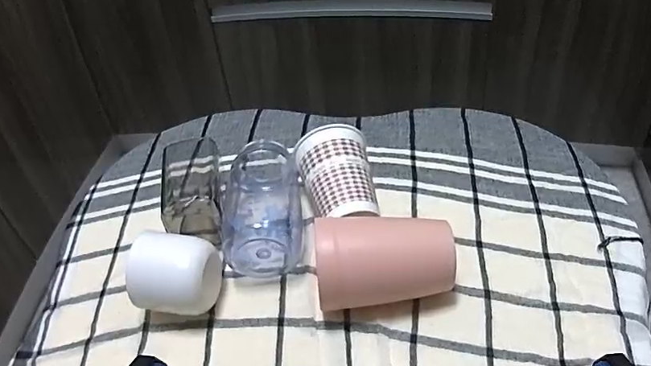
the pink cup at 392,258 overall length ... 10.4 centimeters
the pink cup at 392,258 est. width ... 6.4 centimeters
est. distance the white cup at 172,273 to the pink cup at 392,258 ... 17.0 centimeters
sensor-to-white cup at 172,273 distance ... 35.8 centimeters
